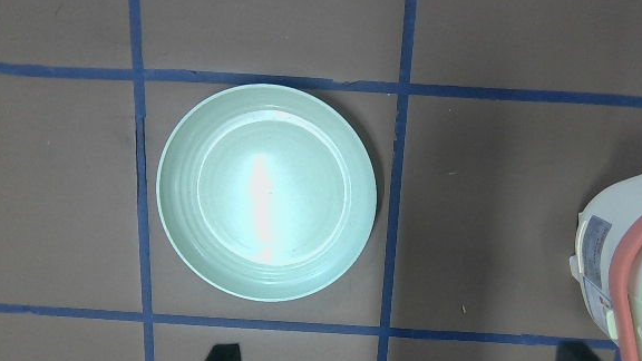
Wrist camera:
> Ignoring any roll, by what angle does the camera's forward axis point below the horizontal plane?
83°
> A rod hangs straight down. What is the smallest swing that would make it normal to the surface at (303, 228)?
1°
